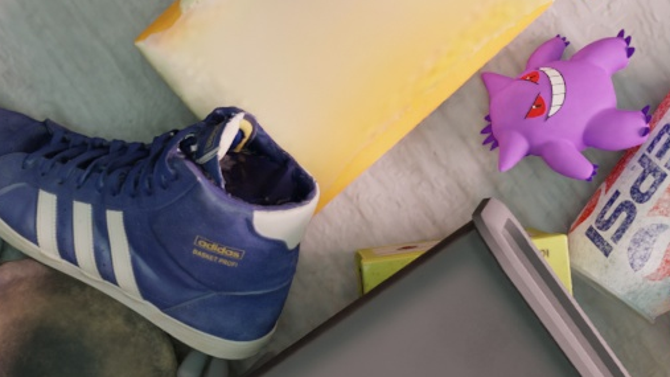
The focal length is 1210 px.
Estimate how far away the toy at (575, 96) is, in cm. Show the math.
Edge pixels: (481, 129), (650, 129)
True size ≈ 9.9 cm
Size in the image = 650 - 481 = 169 px
Distance from the camera = focal length * true size / size in the image = 1210 * 9.9 / 169 = 70.9 cm
